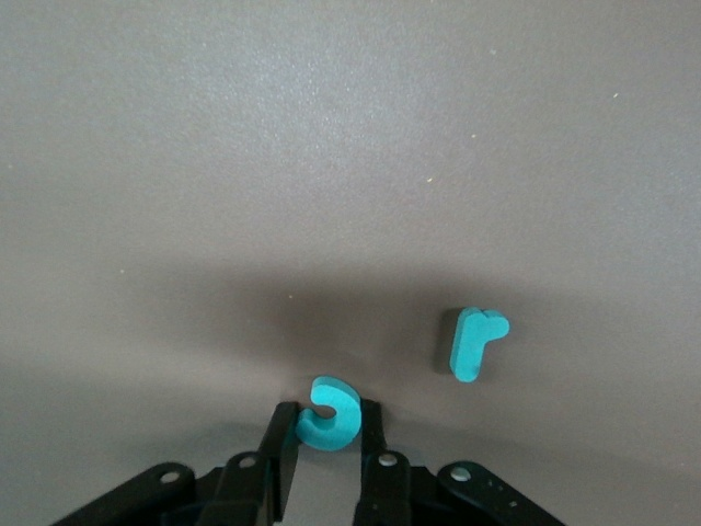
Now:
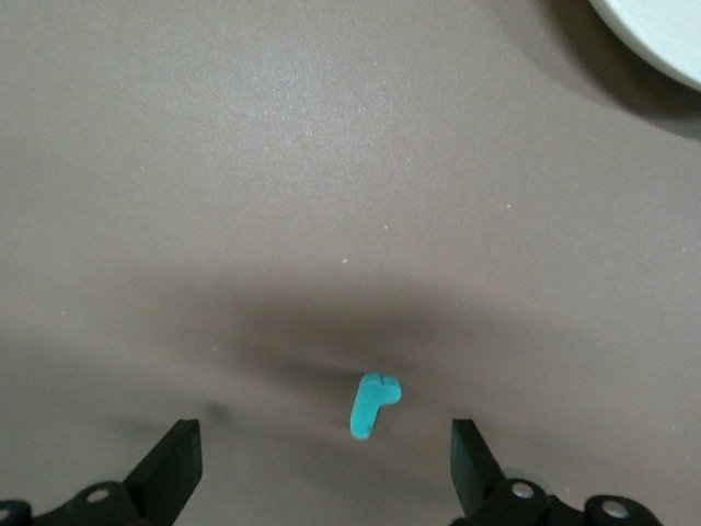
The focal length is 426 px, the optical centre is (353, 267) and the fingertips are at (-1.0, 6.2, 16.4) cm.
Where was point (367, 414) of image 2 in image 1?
[472, 353]
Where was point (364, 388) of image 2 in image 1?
[466, 323]
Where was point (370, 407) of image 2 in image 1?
[475, 343]
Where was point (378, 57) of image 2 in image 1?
out of view
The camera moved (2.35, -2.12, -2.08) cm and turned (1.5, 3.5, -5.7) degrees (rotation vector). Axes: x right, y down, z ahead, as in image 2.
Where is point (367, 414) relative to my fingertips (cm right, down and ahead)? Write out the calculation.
Match in image 1: (472, 353)
Lens distortion: small
With the camera's turn undone = (472, 353) rotated by (-1.5, -3.5, 5.7) degrees = (436, 373)
Parallax in x = 436 - 367 = 69 px
Pixels from centre = 436 - 353 = 83 px
Depth = (focal length * move right - pixels from centre * move ahead) / parallax = (426 * 2.35 - 83 * (-2.08)) / 69 = (1001.1 - (-172.64)) / 69 = 1173.74 / 69 = 17.0 cm
Right of the camera = (x - centre x) * depth / focal length = (367 - 353) * 17.0 / 426 = 0.6 cm
Down from the camera = (y - centre y) * depth / focal length = (414 - 267) * 17.0 / 426 = 5.9 cm
Offset = (right, down, depth) - fingertips = (0.6, 5.9, 17.0) - (-1.0, 6.2, 16.4) = (1.6, -0.3, 0.6) cm
Between the fingers? maybe
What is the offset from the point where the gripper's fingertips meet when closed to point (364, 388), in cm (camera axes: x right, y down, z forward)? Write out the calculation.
Match in image 1: (466, 323)
Lens distortion: small
With the camera's turn undone = (466, 323) rotated by (-1.5, -3.5, 5.7) degrees = (432, 343)
Parallax in x = 432 - 364 = 68 px
Pixels from centre = 432 - 353 = 79 px
Depth = (focal length * move right - pixels from centre * move ahead) / parallax = (426 * 2.35 - 79 * (-2.08)) / 68 = (1001.1 - (-164.32)) / 68 = 1165.42 / 68 = 17.1 cm
Right of the camera = (x - centre x) * depth / focal length = (364 - 353) * 17.1 / 426 = 0.4 cm
Down from the camera = (y - centre y) * depth / focal length = (388 - 267) * 17.1 / 426 = 4.9 cm
Offset = (right, down, depth) - fingertips = (0.4, 4.9, 17.1) - (-1.0, 6.2, 16.4) = (1.4, -1.3, 0.7) cm
Between the fingers? maybe
